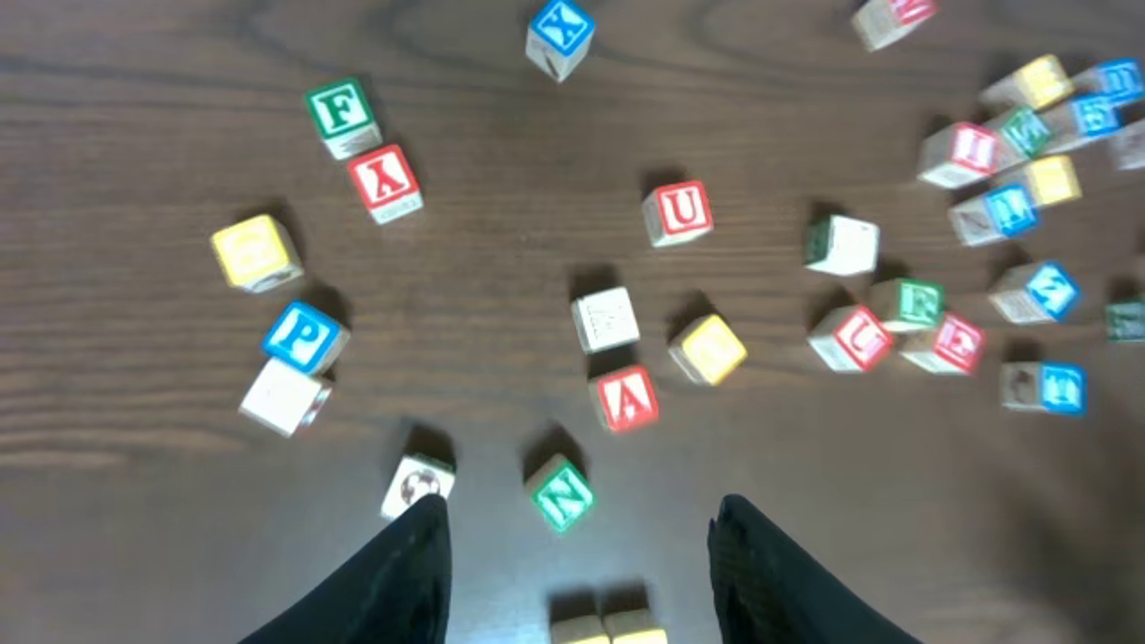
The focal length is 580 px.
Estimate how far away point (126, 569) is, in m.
0.31
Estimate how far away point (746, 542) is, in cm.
7.7
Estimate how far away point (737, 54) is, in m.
0.40
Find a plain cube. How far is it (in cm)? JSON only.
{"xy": [283, 401], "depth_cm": 30.1}
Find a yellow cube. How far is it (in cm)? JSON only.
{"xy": [709, 351], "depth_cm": 34.0}
